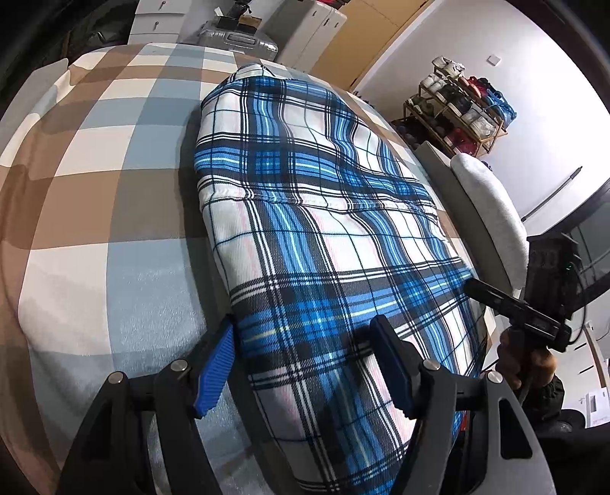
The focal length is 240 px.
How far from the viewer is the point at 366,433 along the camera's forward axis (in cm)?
8.5

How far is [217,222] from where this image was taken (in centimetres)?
11.1

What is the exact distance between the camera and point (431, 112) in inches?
44.73

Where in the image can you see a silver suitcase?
(236, 40)

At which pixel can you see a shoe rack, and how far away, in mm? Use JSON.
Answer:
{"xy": [461, 110], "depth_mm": 921}

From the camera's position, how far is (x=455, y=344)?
145mm

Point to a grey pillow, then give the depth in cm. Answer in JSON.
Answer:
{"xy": [492, 206], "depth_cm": 32.2}

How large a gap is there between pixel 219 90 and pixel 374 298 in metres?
0.196

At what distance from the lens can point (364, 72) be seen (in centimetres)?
160.4

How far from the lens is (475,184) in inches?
13.55

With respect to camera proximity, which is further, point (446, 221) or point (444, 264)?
point (446, 221)

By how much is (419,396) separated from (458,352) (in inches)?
4.63

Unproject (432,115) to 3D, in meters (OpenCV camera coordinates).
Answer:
(0.808, -0.931, 1.137)

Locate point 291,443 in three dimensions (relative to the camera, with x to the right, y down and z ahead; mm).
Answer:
(-7, 82, 82)

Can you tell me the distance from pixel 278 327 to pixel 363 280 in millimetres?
57

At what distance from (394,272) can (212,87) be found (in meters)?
0.291

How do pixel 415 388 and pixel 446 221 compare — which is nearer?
pixel 415 388

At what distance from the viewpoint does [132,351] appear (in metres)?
0.084

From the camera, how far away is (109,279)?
91 mm

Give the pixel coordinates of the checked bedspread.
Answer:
(95,171)

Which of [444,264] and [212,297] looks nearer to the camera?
[212,297]
